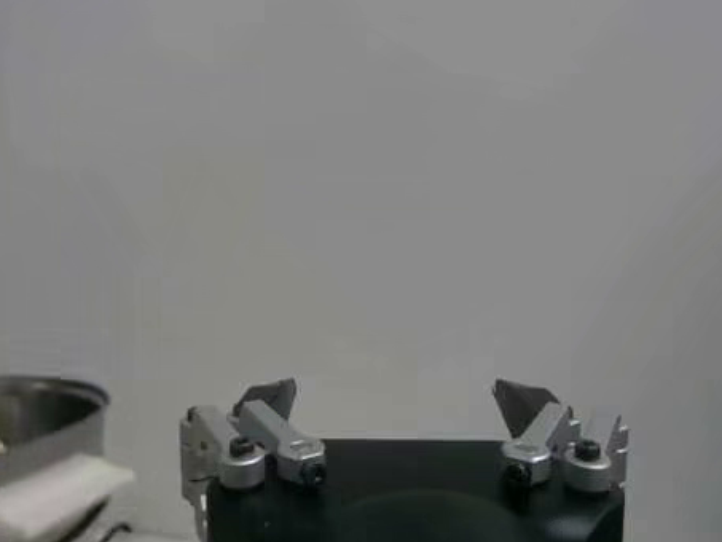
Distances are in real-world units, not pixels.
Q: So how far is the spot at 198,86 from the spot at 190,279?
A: 234 millimetres
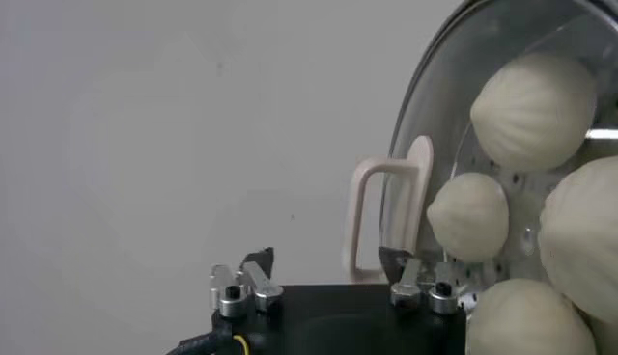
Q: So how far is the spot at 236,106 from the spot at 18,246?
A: 424 millimetres
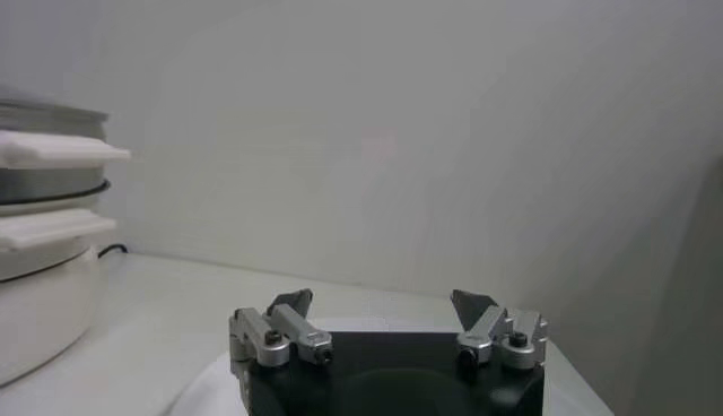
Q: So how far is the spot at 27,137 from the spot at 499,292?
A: 591 millimetres
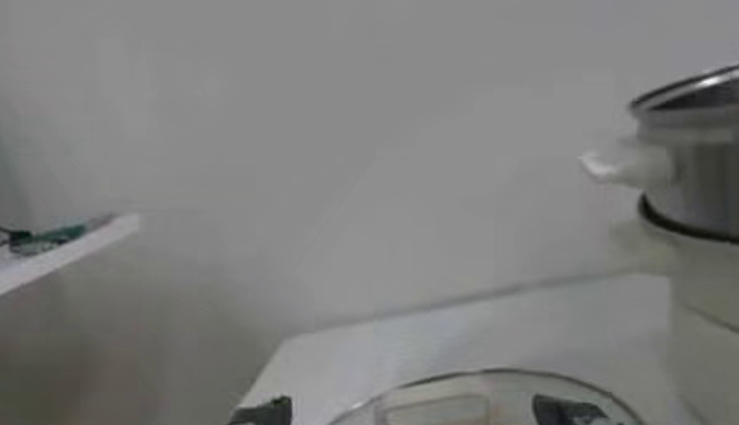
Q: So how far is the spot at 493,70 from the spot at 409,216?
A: 195 millimetres
